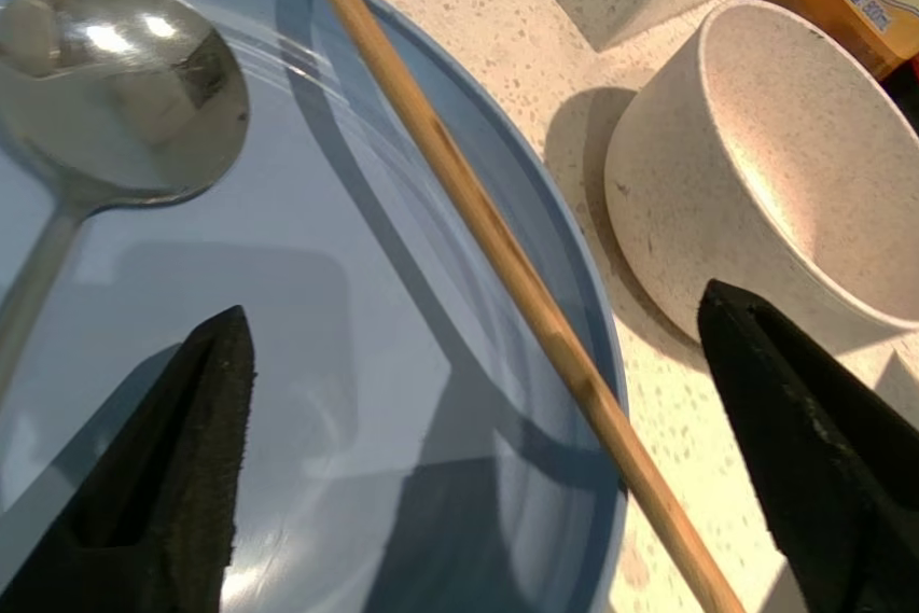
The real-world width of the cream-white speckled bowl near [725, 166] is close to 9.7 cm.
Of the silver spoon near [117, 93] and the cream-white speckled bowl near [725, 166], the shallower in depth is the silver spoon.
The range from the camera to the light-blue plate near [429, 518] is 15.5 cm.
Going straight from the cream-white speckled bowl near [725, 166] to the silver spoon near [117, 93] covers 14.2 cm.
